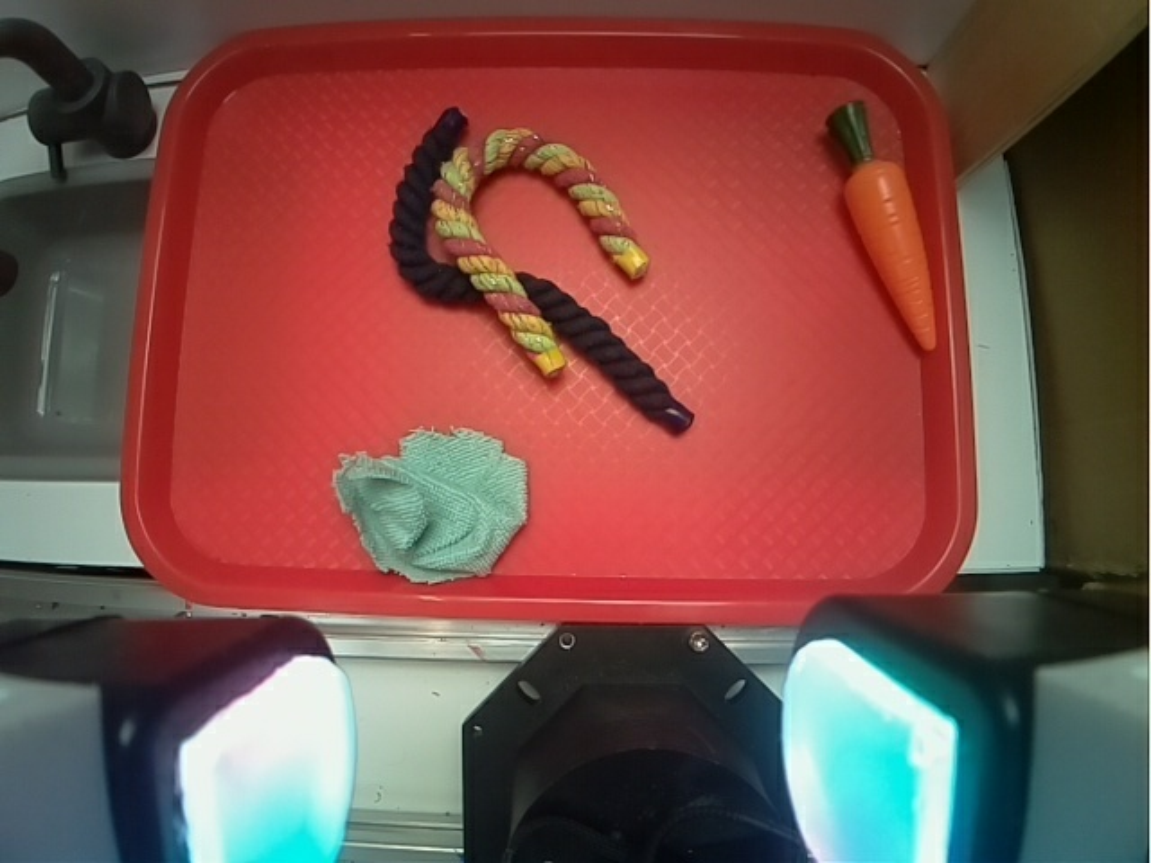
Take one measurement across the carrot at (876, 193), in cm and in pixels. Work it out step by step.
True size ≈ 12.5 cm
Edges: (847, 105), (928, 349)
Apparent size = √((928 − 847)² + (349 − 105)²) = 257 px
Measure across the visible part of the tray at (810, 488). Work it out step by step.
True size ≈ 39.9 cm
Edges: (137, 317), (966, 326)
Apparent size = √((966 − 137)² + (326 − 317)²) = 829 px
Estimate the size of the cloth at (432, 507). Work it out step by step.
True size ≈ 8.5 cm
Edges: (342, 507), (527, 507)
Apparent size = 527 − 342 = 185 px
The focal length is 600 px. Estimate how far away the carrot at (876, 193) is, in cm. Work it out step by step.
Distance from the camera = focal length × true size / apparent size = 600 × 12.5 / 257 = 29.2 cm
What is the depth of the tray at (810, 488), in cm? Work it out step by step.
Distance from the camera = focal length × true size / apparent size = 600 × 39.9 / 829 = 28.9 cm
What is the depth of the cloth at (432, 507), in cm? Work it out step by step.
Distance from the camera = focal length × true size / apparent size = 600 × 8.5 / 185 = 27.6 cm
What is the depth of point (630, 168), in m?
0.292
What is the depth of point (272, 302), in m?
0.292
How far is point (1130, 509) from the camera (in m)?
0.228
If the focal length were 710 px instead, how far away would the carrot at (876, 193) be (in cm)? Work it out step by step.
Distance from the camera = focal length × true size / apparent size = 710 × 12.5 / 257 = 34.5 cm
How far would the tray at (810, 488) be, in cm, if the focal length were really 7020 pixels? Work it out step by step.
Distance from the camera = focal length × true size / apparent size = 7020 × 39.9 / 829 = 337.9 cm
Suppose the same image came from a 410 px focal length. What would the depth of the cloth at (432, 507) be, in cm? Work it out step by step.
Distance from the camera = focal length × true size / apparent size = 410 × 8.5 / 185 = 18.8 cm
